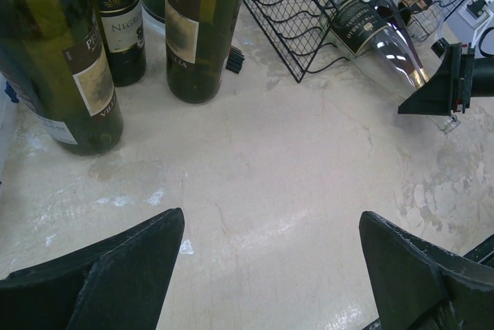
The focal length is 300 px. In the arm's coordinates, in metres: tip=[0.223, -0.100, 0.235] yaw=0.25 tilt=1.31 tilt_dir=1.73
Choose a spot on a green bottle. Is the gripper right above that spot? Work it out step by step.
Green bottle: at (127, 48)
Going straight down, the gripper lands at: (215, 269)
Offset right in the picture ≈ -0.134 m
Offset up in the picture ≈ 0.226 m
Picture right, in the arm's axes = (cos(yaw), sin(yaw)) = (cos(0.25), sin(0.25)) = (0.969, 0.247)
Picture up, in the arm's axes = (-sin(yaw), cos(yaw)) = (-0.247, 0.969)
Move = offset right × picture right + offset up × picture up = -0.134 × (0.969, 0.247) + 0.226 × (-0.247, 0.969) = (-0.186, 0.186) m
New position = tip + move = (0.223, -0.100) + (-0.186, 0.186) = (0.037, 0.086) m
Distance to move = √((-0.186)² + 0.186²) = 0.263 m
Lined up (within 0.02 m)? 0.263 ≥ 0.02, so no
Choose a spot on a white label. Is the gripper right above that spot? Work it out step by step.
White label: at (56, 128)
Going straight down, the gripper lands at: (215, 269)
Offset right in the picture ≈ -0.169 m
Offset up in the picture ≈ 0.109 m
Picture right, in the arm's axes = (cos(yaw), sin(yaw)) = (cos(0.25), sin(0.25)) = (0.969, 0.247)
Picture up, in the arm's axes = (-sin(yaw), cos(yaw)) = (-0.247, 0.969)
Move = offset right × picture right + offset up × picture up = -0.169 × (0.969, 0.247) + 0.109 × (-0.247, 0.969) = (-0.191, 0.064) m
New position = tip + move = (0.223, -0.100) + (-0.191, 0.064) = (0.032, -0.036) m
Distance to move = √((-0.191)² + 0.064²) = 0.201 m
Lined up (within 0.02 m)? 0.201 ≥ 0.02, so no
